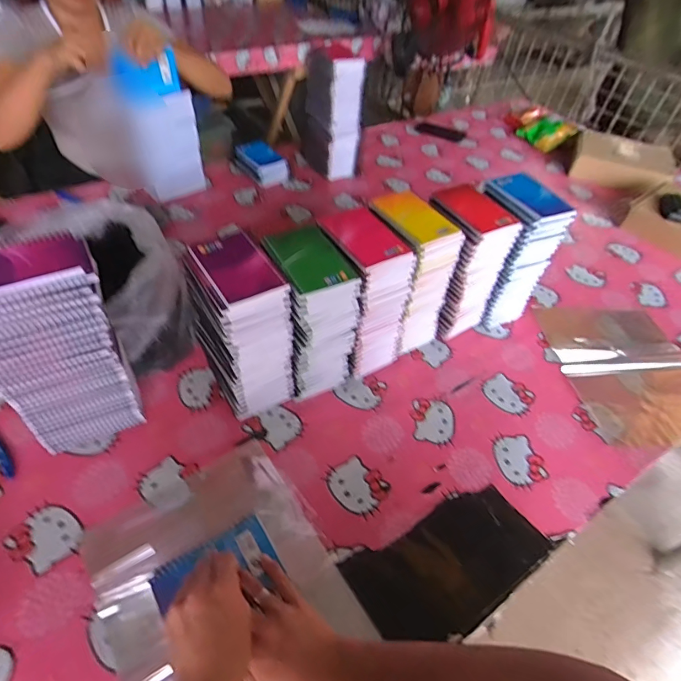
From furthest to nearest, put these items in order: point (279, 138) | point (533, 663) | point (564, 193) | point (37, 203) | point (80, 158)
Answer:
point (279, 138) > point (564, 193) > point (80, 158) > point (37, 203) > point (533, 663)

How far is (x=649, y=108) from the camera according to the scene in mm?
1501

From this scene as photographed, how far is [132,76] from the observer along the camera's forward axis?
38.49 inches

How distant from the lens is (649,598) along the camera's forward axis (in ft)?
4.877

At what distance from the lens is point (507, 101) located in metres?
1.861

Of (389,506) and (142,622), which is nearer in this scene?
(142,622)

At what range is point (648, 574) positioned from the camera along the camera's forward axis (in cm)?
152.7

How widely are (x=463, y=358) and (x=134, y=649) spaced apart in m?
0.644

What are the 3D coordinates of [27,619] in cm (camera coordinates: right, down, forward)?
(-35.4, 31.6, 49.2)

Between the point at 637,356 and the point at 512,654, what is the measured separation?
748mm

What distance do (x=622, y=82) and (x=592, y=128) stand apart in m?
0.160

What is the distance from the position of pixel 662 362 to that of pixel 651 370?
0.052 metres

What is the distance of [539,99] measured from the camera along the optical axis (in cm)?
176.7

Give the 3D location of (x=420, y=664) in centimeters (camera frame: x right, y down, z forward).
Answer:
(7.4, 30.1, 40.2)

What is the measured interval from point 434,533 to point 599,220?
41.70 inches

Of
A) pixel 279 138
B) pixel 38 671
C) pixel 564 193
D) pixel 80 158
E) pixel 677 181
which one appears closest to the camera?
pixel 38 671

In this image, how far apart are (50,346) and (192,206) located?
0.675 metres

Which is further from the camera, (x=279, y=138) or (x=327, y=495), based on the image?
(x=279, y=138)

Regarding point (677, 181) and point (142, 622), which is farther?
point (677, 181)

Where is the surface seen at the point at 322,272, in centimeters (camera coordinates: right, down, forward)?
(-2.4, -8.7, 55.9)

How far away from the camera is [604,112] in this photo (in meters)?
1.637

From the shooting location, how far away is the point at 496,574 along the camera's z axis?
56.9 centimetres

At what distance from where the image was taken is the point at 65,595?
1.673 feet
